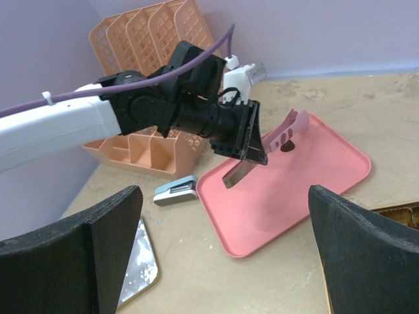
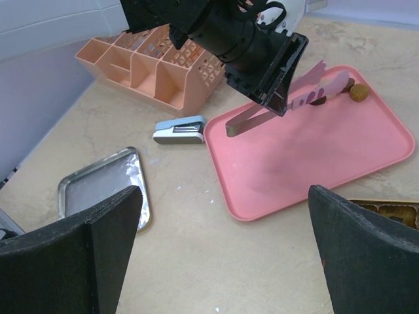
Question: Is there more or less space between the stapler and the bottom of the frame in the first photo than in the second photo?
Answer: less

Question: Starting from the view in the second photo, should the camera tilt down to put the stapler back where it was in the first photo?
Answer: no

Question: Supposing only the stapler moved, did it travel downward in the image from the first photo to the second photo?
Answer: no

